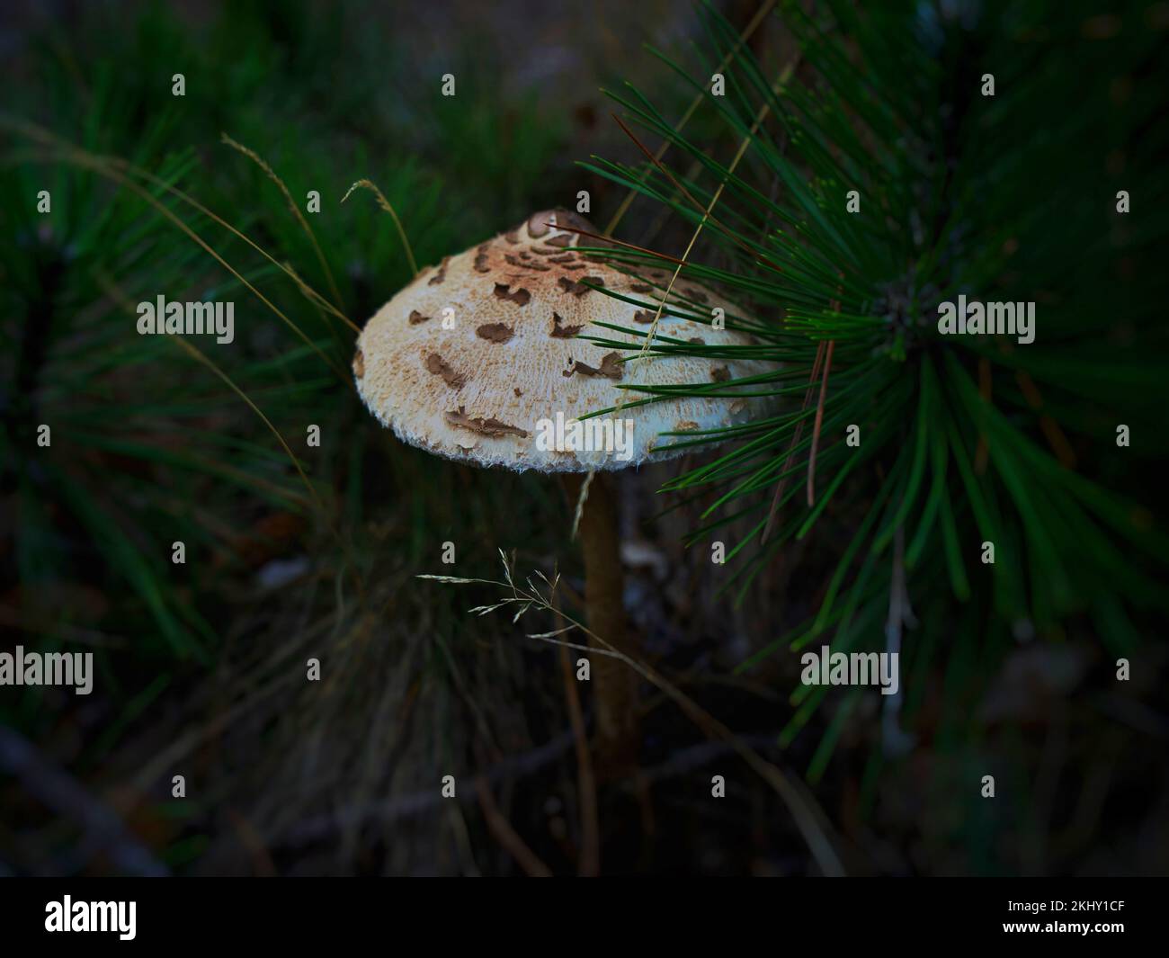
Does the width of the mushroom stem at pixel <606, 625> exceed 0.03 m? No.
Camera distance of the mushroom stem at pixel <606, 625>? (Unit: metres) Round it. 0.38 m.
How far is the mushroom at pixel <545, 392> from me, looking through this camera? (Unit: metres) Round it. 0.30 m.
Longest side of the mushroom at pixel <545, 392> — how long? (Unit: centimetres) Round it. 17 cm.
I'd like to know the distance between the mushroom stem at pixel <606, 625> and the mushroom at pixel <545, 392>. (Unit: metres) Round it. 0.12 m.
